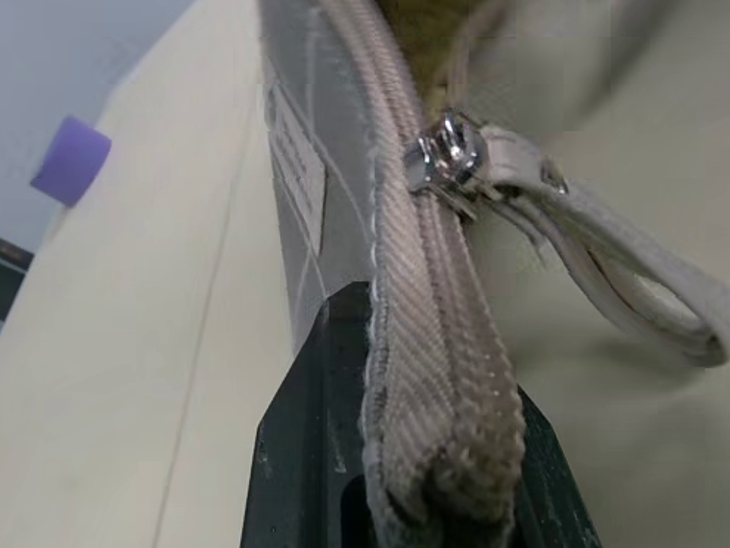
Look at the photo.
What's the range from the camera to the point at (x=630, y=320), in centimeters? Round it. In this image, the depth of the point at (x=630, y=320) is roughly 11 centimeters.
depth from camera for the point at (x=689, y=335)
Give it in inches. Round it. The point at (x=689, y=335) lies at roughly 4 inches from the camera.
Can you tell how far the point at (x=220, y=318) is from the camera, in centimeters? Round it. Relative to the camera, the point at (x=220, y=318) sits at a depth of 27 centimeters.
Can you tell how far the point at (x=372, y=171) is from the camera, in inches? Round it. The point at (x=372, y=171) sits 3 inches from the camera.
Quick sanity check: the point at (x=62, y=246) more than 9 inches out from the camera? yes
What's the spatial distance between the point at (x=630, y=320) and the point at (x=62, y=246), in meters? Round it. The point at (x=630, y=320) and the point at (x=62, y=246) sit about 0.58 meters from each other.
